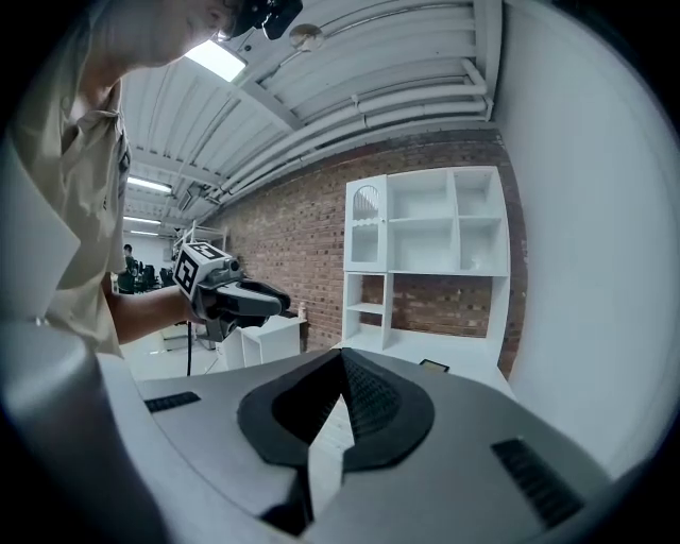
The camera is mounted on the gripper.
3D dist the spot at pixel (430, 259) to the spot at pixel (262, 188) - 248.0 cm
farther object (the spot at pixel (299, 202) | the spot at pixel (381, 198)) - The spot at pixel (299, 202)
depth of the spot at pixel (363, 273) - 105.2 cm
